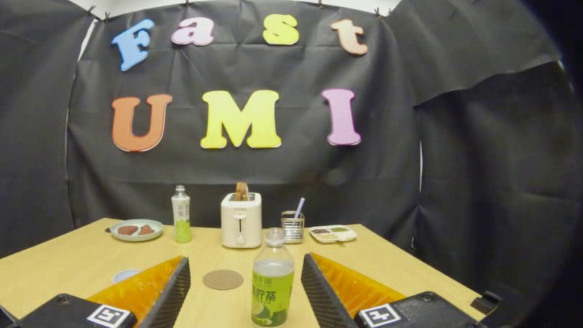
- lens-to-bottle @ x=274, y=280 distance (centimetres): 26.7
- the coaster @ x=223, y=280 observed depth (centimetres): 43.4
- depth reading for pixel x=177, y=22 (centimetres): 92.7
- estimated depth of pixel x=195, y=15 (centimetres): 94.7
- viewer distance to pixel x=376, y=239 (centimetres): 70.2
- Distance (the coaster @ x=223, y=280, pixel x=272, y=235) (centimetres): 25.7
